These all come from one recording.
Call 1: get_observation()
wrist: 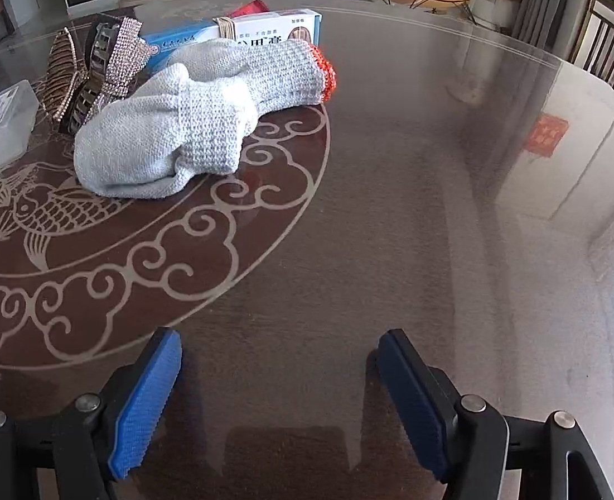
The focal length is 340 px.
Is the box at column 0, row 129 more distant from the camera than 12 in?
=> no
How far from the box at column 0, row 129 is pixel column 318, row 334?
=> Approximately 10.2 in.
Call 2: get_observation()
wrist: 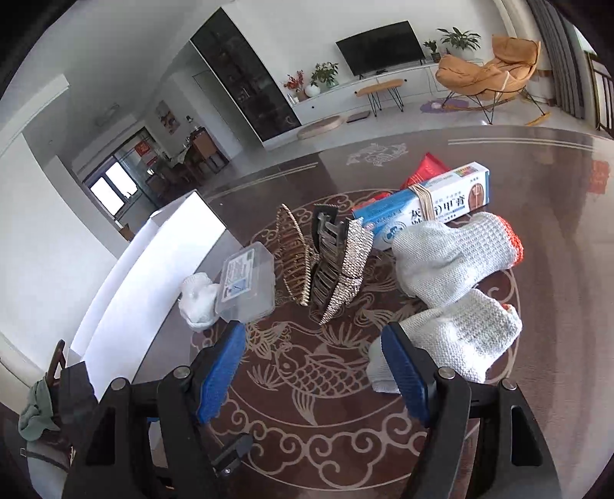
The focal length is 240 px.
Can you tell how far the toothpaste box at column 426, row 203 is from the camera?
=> 6.6 in, roughly.
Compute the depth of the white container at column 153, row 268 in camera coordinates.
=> That's 12.7 in.
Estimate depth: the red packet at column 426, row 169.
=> Roughly 8.1 in.
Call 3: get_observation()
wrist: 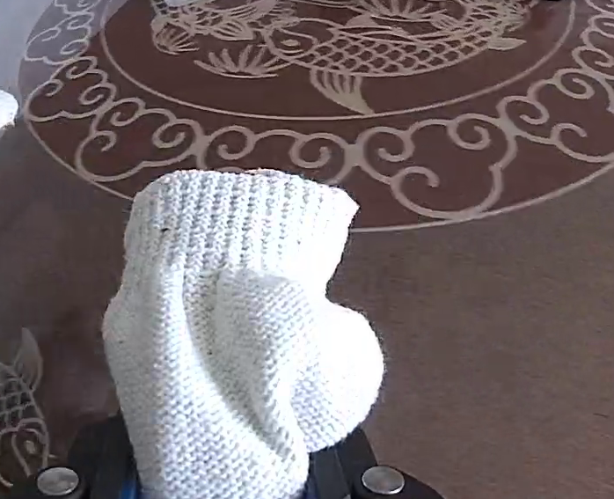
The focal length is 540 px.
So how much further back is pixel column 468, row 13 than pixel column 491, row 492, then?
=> 4.0 in farther.
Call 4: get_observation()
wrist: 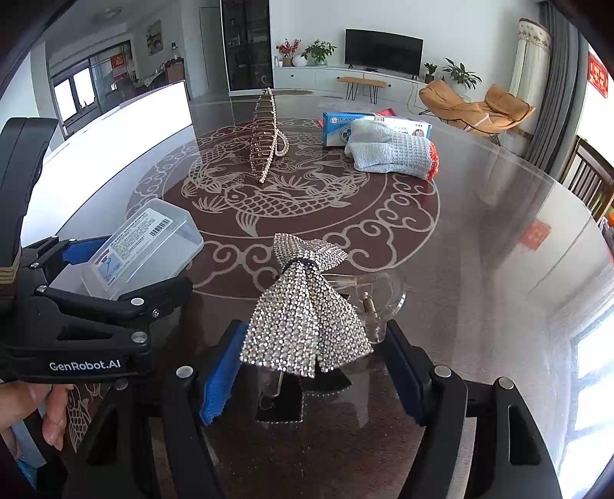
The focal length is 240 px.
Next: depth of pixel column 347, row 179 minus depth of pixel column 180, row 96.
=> About -4.0 in.
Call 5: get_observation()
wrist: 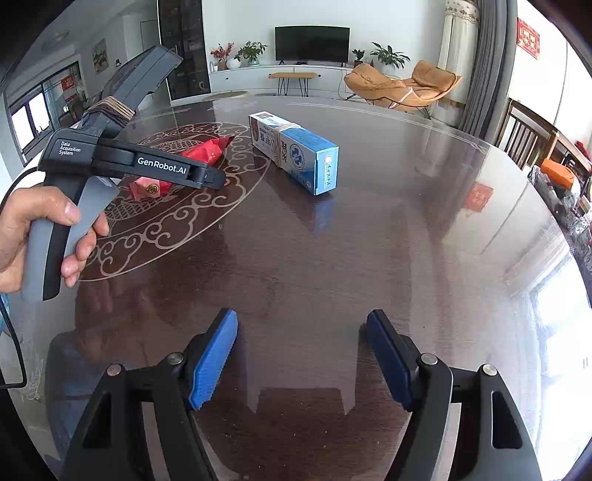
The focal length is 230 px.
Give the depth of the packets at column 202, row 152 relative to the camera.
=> Maybe 7.9 in.
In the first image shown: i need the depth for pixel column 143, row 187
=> I'd say 6.3 in.
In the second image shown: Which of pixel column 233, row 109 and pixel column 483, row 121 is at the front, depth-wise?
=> That's pixel column 483, row 121.
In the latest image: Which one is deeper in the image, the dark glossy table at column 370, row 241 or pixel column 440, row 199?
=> Pixel column 440, row 199 is the more distant one.
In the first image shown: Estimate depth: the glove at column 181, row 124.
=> 5.4 in.
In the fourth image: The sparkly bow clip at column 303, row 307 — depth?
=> 3.1 in.
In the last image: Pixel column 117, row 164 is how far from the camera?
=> Close to 3.9 in.
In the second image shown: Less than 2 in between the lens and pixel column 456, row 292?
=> no
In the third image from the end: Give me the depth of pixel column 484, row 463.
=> That's 4.8 in.
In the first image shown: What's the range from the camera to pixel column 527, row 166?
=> It's 8.1 in away.
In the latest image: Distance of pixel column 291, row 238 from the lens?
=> It's roughly 6.4 in from the lens.
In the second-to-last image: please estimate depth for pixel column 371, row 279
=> 5.6 in, roughly.
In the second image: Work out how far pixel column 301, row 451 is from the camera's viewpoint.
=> The camera is 4.9 in from pixel column 301, row 451.
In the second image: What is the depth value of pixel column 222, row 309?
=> It's roughly 8.4 in from the lens.
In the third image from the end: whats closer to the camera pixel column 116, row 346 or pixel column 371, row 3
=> That's pixel column 116, row 346.
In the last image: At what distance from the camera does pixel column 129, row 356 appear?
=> Pixel column 129, row 356 sits about 4.1 in away.
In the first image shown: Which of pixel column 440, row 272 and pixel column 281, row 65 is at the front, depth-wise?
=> Pixel column 440, row 272.
